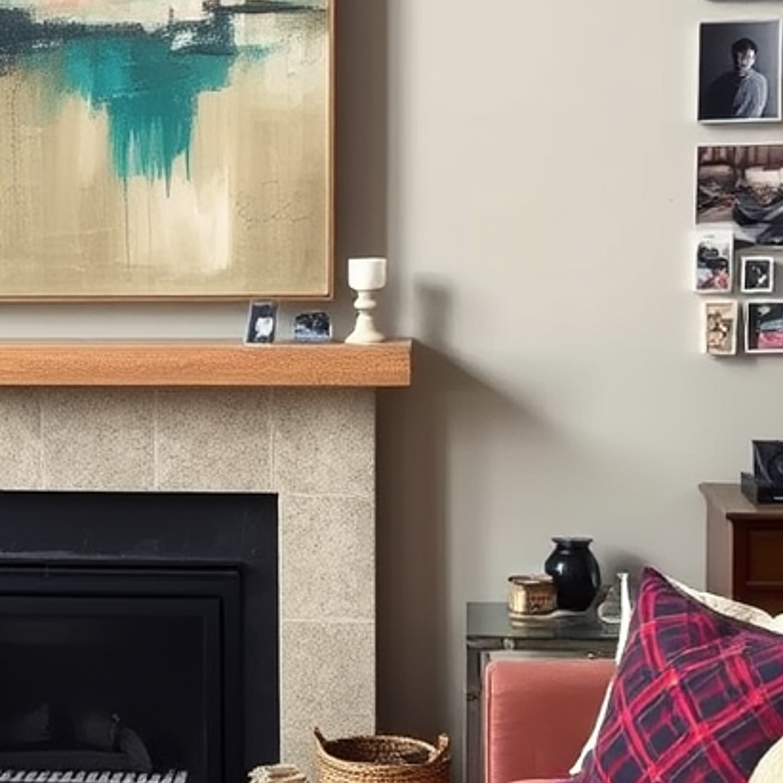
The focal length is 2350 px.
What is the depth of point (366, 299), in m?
5.16
